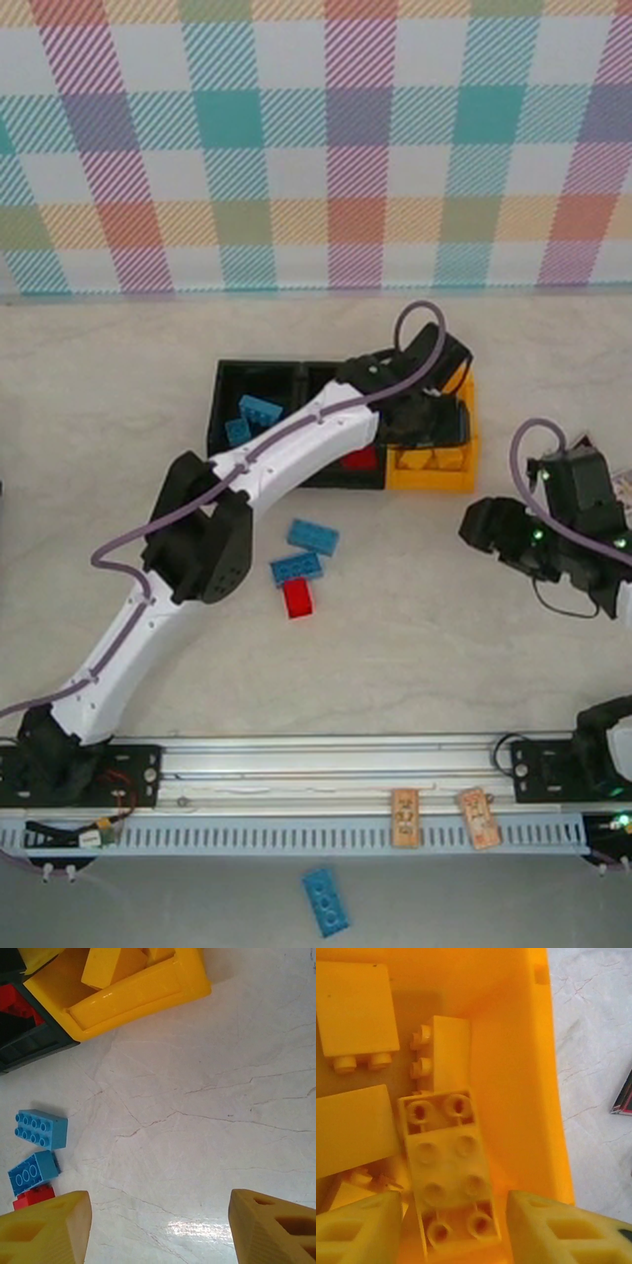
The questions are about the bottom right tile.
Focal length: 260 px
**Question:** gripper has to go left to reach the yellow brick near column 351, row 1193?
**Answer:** yes

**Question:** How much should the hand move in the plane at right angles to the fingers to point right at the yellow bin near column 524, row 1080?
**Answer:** Move 27 millimetres right and 38 millimetres up.

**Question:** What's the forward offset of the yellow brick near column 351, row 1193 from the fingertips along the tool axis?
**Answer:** Roughly 14 millimetres.

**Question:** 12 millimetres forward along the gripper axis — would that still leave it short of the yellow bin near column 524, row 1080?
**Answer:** yes

